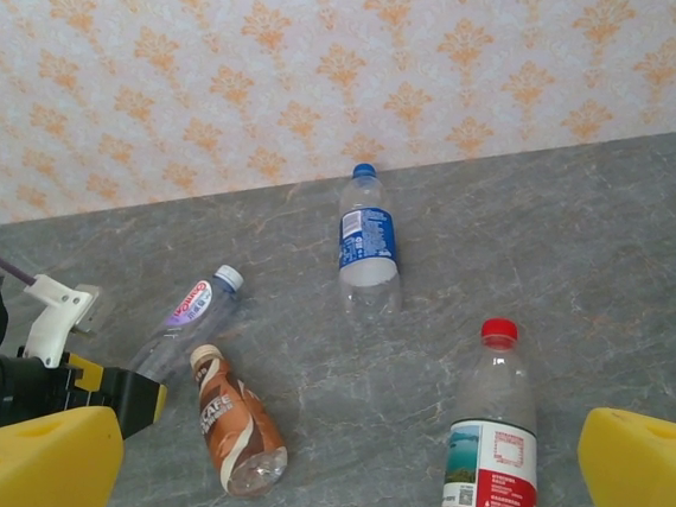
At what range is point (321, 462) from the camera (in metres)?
0.422

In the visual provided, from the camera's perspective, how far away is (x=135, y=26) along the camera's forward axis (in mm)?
538

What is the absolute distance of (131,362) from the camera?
516mm

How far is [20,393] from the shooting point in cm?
34.1

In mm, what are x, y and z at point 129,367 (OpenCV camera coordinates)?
(-228, 125, 511)

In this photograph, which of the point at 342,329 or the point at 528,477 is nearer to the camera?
the point at 528,477

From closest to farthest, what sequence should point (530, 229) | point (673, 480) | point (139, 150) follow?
point (673, 480) < point (530, 229) < point (139, 150)

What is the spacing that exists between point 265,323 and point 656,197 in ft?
1.530

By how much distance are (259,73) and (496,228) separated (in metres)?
0.342

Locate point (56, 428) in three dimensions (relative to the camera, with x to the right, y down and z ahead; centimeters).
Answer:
(-4.9, 3.0, 8.0)

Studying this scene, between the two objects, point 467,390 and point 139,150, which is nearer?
point 467,390

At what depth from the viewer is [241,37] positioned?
1.758ft

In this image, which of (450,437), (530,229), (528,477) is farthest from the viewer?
(530,229)

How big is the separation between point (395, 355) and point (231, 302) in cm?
20.2

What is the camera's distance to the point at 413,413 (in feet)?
1.407

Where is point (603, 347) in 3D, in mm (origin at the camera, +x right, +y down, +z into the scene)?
(246, 87, 421)

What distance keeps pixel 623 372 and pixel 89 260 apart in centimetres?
69.3

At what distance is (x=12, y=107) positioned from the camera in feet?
2.120

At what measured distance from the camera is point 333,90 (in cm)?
57.4

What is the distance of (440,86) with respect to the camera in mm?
553

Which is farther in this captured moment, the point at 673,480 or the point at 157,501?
the point at 157,501

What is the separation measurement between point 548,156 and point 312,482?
1.568 ft

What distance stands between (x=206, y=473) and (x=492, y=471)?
26.9 cm
